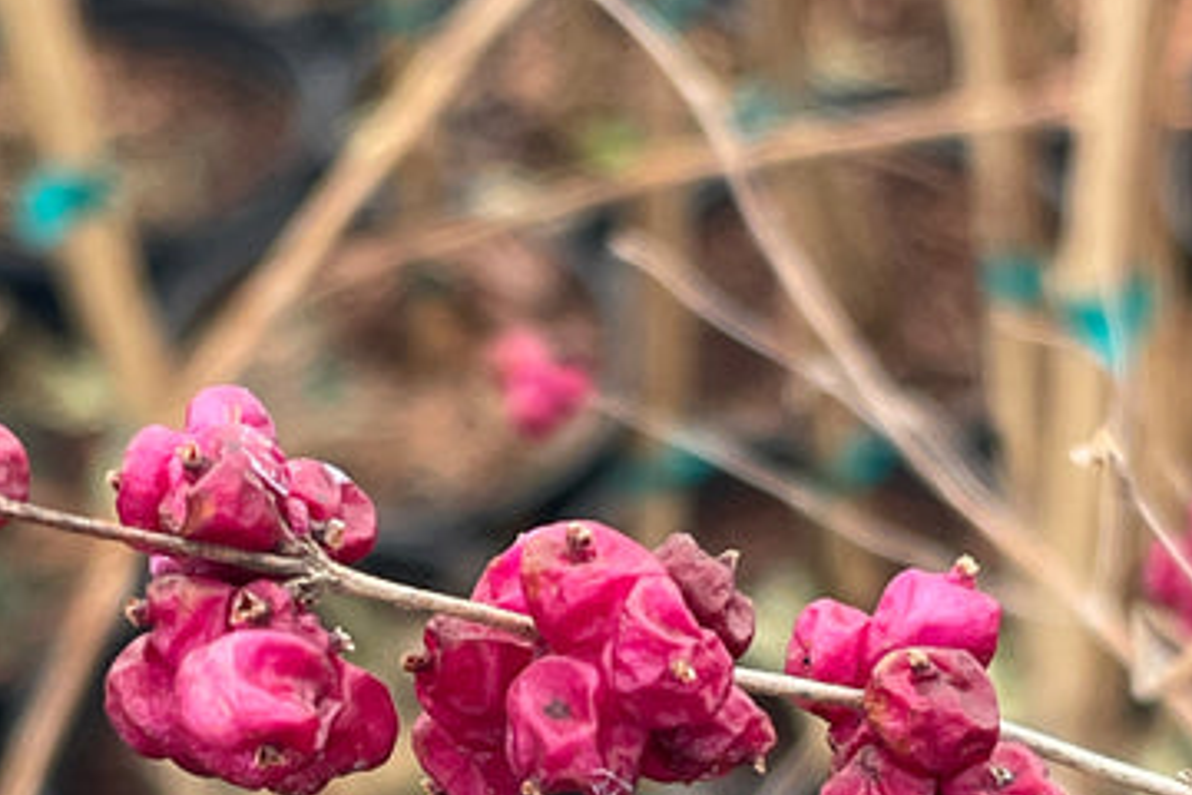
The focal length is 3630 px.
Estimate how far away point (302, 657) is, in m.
0.167
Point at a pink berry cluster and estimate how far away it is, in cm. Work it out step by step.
Pixel: (233, 624)
Edge pixels: (206, 389), (273, 790)
Size in the image = √((273 - 206)² + (790 - 389)²) = 407 px
Real size ≈ 1.9 cm
Distance from the camera = focal length · real size / size in the image = 3630 · 1.9 / 407 = 16.9 cm
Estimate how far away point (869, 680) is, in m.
0.173
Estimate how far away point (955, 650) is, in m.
0.173
